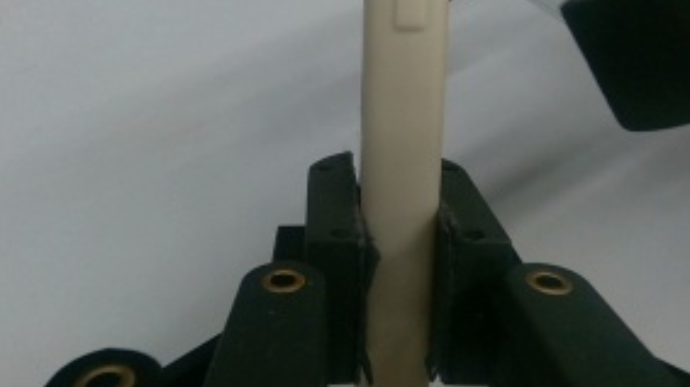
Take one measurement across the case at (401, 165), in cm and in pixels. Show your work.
Real size: about 1.2 cm
Edge pixels: (362, 164), (440, 166)
Apparent size = sqrt((440 - 362)^2 + (166 - 164)^2) = 78 px
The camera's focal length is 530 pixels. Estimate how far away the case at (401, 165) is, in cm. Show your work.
Distance = focal length * real size / apparent size = 530 * 1.2 / 78 = 8.2 cm
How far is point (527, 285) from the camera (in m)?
0.07
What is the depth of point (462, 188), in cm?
9.4
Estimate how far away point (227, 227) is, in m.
0.20
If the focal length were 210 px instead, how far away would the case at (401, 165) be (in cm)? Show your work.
Distance = focal length * real size / apparent size = 210 * 1.2 / 78 = 3.2 cm
